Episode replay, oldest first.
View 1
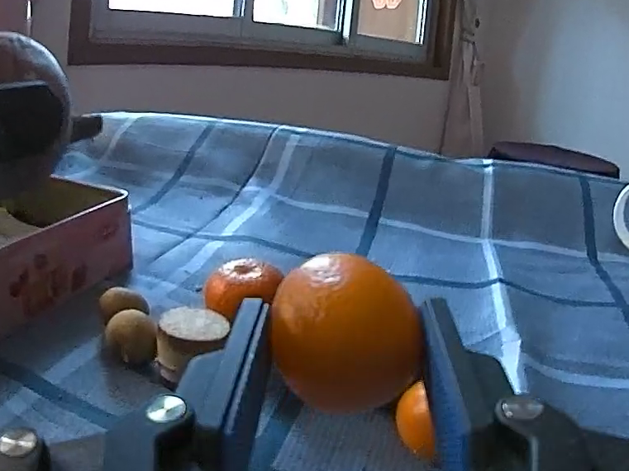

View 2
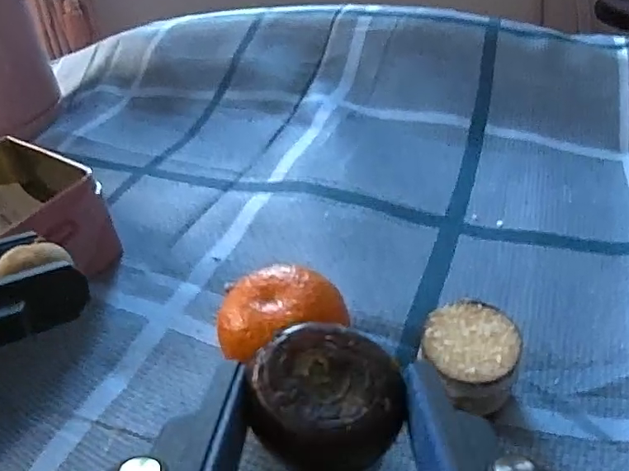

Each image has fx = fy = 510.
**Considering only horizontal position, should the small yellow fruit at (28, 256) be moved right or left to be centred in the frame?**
right

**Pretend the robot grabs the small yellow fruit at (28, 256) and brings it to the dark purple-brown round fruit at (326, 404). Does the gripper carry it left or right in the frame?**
right

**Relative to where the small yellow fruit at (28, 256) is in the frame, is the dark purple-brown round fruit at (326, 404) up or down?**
down

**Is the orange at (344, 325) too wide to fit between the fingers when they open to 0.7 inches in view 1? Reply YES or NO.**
YES

